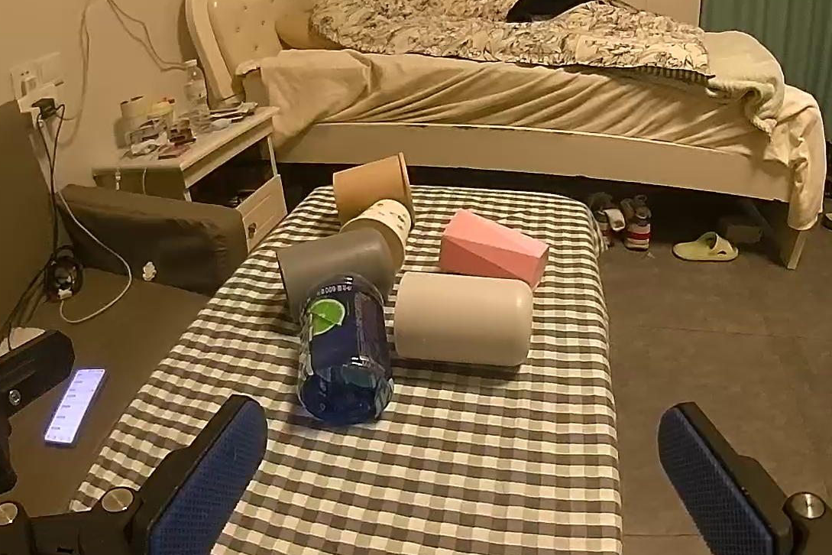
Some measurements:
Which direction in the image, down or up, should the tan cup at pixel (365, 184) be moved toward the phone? Down.
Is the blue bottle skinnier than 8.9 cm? Yes.
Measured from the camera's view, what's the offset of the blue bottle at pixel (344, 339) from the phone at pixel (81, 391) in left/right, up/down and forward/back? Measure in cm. 53.3 cm to the right; 15.2 cm up; 23.4 cm back.
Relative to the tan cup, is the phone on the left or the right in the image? Left.
